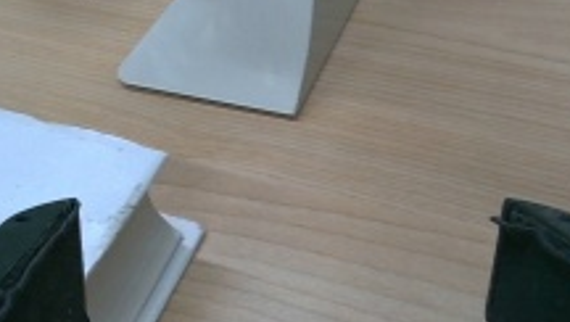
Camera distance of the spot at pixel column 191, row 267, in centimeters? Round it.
18

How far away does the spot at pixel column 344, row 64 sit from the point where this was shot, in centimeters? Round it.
23

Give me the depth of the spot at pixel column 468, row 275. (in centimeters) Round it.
16

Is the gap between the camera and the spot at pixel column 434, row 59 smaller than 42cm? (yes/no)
Yes.

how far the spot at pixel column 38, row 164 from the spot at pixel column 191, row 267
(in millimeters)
55

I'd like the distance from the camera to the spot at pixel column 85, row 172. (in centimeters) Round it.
15

